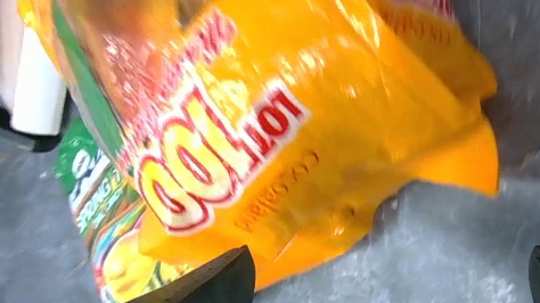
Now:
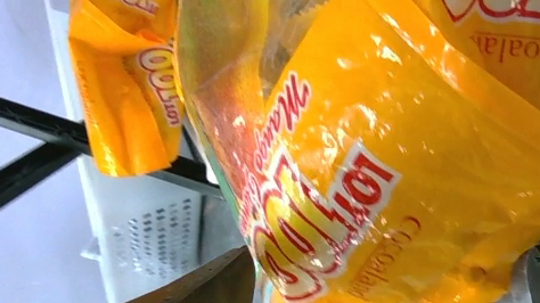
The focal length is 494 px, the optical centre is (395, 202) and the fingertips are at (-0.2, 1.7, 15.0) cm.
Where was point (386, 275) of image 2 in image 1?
[277, 205]
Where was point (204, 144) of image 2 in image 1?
[80, 72]
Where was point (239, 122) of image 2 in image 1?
[145, 49]
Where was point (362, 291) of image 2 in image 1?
[250, 221]
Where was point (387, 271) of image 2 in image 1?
[279, 202]
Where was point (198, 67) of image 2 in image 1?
out of view
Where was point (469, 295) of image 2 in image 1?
[338, 234]
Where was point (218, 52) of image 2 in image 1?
out of view
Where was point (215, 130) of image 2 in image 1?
[108, 55]
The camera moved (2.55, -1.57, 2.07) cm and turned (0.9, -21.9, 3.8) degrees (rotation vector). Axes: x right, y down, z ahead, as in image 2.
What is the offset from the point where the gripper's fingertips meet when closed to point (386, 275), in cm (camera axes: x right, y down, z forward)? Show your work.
In image 1: (277, 205)
Lens distortion: small
Without the rotation = (277, 205) rotated by (-0.9, 21.9, -3.8) degrees = (469, 214)
Shift in x = 469 - 386 = 83 px
Pixels from centre = 469 - 395 = 74 px
Depth = (focal length · move right - pixels from centre · move ahead) / shift = (494 · 2.55 - 74 · 2.07) / 83 = (1259.7 - 153.18) / 83 = 1106.52 / 83 = 13.3 cm
Right of the camera = (x - centre x) · depth / focal length = (386 - 395) · 13.3 / 494 = -0.2 cm
Down from the camera = (y - centre y) · depth / focal length = (275 - 202) · 13.3 / 494 = 2.0 cm
From the fingertips = (right, down, depth) - fingertips = (-0.2, 2.0, 13.3) - (-0.2, 1.7, 15.0) = (0.0, 0.3, -1.7) cm
Between the fingers? maybe
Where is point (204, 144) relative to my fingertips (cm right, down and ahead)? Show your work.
In image 1: (80, 72)
Lens distortion: small
Without the rotation = (80, 72) rotated by (-0.9, 21.9, -3.8) degrees = (297, 111)
Shift in x = 297 - 204 = 93 px
Pixels from centre = 297 - 395 = -98 px
Depth = (focal length · move right - pixels from centre · move ahead) / shift = (494 · 2.55 - (-98) · 2.07) / 93 = (1259.7 - (-202.86)) / 93 = 1462.56 / 93 = 15.7 cm
Right of the camera = (x - centre x) · depth / focal length = (204 - 395) · 15.7 / 494 = -6.1 cm
Down from the camera = (y - centre y) · depth / focal length = (144 - 202) · 15.7 / 494 = -1.8 cm
From the fingertips = (right, down, depth) - fingertips = (-6.1, -1.8, 15.7) - (-0.2, 1.7, 15.0) = (-5.9, -3.5, 0.7) cm
Between the fingers? no
